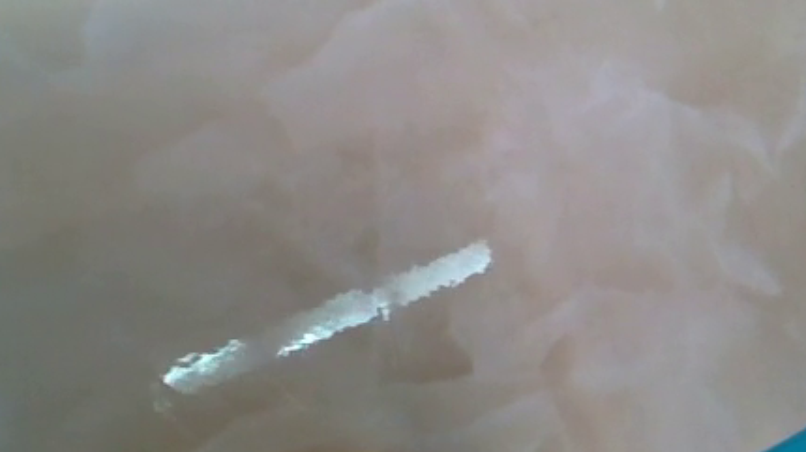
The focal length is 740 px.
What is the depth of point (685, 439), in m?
0.123
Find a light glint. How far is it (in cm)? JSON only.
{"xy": [328, 316], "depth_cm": 9.7}
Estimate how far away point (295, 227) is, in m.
0.097
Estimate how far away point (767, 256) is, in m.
0.140
